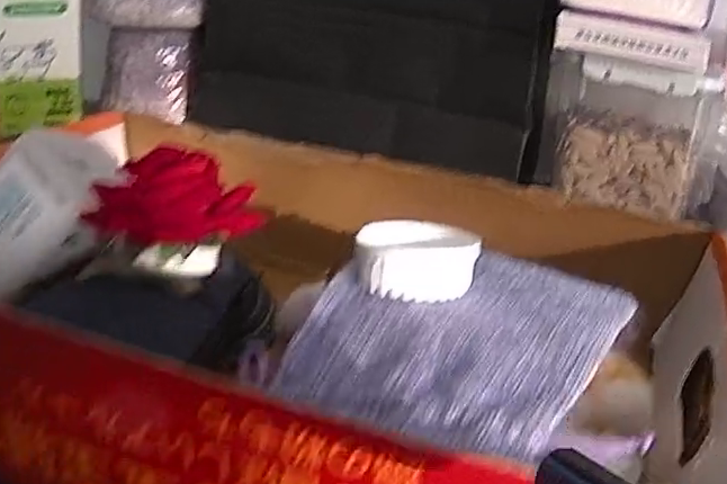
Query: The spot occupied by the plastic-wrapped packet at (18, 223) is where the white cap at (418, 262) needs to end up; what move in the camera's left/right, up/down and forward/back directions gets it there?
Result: 5.6 inches to the left, 0.6 inches up, 1.4 inches forward
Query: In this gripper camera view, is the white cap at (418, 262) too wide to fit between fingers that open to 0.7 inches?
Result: yes
